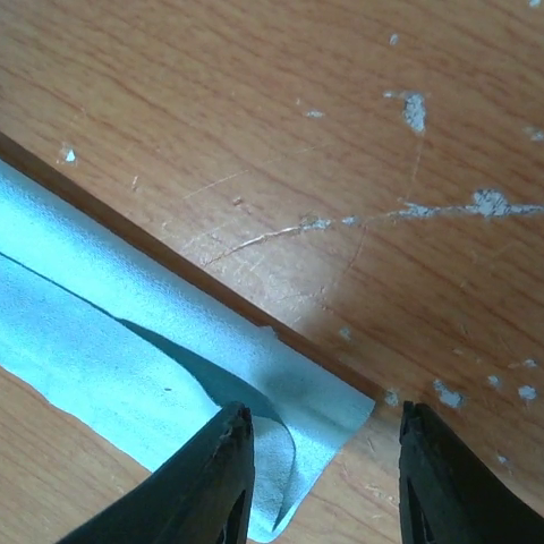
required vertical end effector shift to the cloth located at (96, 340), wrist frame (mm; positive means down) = -7
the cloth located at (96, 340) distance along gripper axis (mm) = 19
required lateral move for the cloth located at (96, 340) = left
